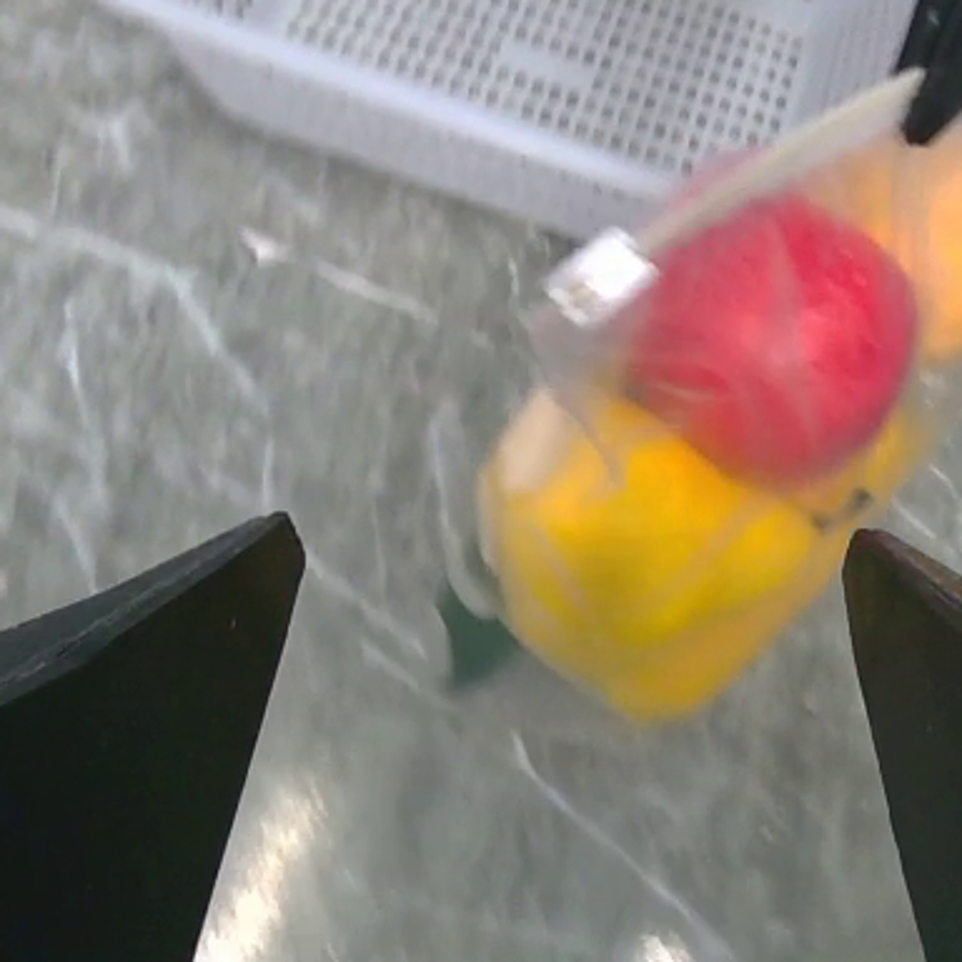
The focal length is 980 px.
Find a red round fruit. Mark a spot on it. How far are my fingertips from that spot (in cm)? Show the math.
Where the fingertips would meet: at (566, 551), depth ≈ 14.9 cm
Red round fruit: at (772, 334), depth ≈ 23.6 cm
Ahead = object depth - fingertip depth = 23.6 - 14.9 = 8.7 cm
Right of the fingertips ≈ 4.6 cm
Down from the fingertips ≈ -4.2 cm
Total distance = √(ahead² + right² + down²) = √(8.7² + 4.6² + (-4.2)²) = 10.7 cm
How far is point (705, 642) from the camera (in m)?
0.261
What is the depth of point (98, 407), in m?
0.403
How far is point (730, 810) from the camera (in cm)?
38.9
